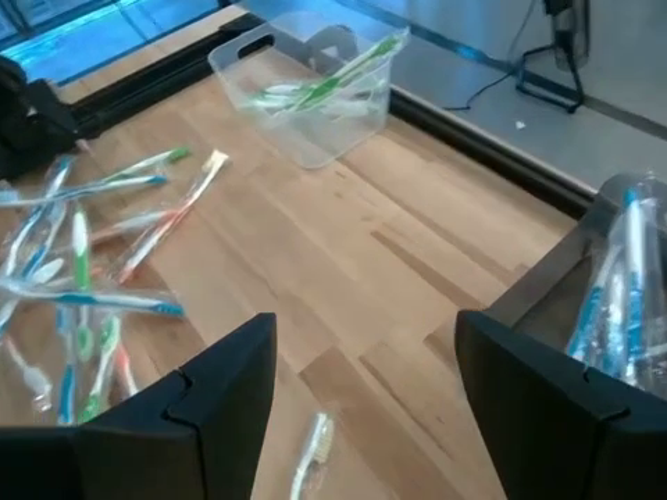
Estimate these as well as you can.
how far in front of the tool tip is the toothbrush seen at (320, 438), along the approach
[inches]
Roughly 6 inches.

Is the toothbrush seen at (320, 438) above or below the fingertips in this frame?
In the frame, the toothbrush seen at (320, 438) is below the fingertips.

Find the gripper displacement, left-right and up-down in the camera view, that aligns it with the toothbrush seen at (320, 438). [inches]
Left by 1 inch, then down by 7 inches.

